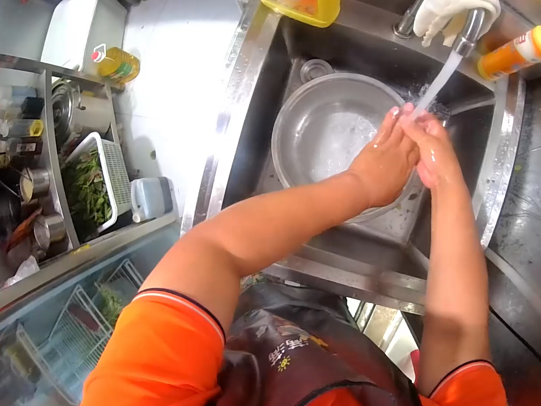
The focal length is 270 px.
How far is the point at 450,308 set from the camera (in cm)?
25.9

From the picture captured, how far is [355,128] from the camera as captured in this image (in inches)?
25.88

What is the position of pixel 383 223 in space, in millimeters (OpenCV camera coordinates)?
(299, 54, 671)

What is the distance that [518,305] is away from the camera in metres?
0.289

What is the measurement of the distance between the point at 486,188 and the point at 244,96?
49.4 cm

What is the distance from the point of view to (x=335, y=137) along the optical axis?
0.668 metres

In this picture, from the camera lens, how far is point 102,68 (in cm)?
105.5

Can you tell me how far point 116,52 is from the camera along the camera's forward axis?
1048mm

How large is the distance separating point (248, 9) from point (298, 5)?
0.121 m

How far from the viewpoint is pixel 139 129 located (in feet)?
4.389

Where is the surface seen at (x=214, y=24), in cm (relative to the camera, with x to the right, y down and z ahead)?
(-31.7, -92.8, 116.9)

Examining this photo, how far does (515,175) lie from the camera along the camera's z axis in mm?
381

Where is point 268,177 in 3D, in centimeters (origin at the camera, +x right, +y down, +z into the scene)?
(-0.6, -6.8, 73.0)

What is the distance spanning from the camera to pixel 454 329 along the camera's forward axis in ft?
0.798
